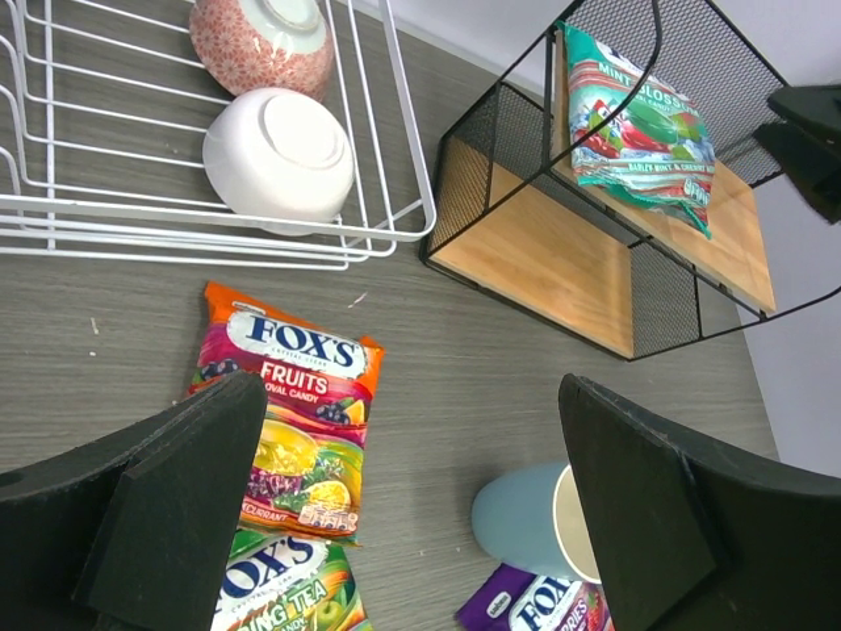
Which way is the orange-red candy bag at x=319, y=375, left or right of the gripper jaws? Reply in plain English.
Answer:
The answer is left.
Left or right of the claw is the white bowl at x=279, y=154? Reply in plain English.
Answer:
Left.
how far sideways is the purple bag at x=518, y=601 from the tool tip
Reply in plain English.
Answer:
Roughly 7.8 centimeters to the right.
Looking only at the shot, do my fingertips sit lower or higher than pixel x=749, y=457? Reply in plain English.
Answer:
The fingertips are higher in the shot.
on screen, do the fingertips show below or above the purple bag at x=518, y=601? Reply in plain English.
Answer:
In the shot, the fingertips are above the purple bag at x=518, y=601.
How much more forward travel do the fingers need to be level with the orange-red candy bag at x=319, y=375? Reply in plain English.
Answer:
11.1 centimeters forward.
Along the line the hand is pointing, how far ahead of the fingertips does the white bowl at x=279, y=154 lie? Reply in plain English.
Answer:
Something like 21.6 centimeters.
